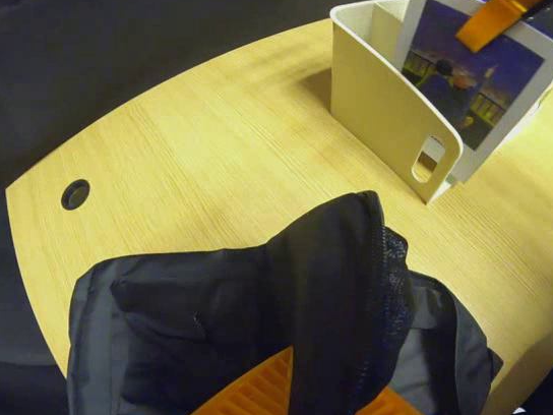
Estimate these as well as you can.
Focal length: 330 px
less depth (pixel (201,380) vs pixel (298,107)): Pixel (201,380).
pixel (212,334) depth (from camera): 0.281 meters.
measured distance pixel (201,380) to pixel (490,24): 0.464 meters.
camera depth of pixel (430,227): 0.379 meters.
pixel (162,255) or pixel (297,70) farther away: Pixel (297,70).
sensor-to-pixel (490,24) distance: 0.208 meters.
